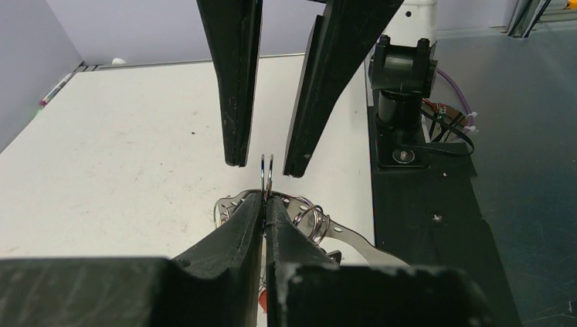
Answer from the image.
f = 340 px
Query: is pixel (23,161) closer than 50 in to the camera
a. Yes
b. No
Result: a
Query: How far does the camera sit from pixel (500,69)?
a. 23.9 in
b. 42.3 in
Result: a
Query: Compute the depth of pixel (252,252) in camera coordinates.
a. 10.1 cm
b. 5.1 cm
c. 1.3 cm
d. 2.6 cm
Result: a
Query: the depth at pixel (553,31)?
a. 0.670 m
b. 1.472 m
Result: a
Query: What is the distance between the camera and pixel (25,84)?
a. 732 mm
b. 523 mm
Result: a
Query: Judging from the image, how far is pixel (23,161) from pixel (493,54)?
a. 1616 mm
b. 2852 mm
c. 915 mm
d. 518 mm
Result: c
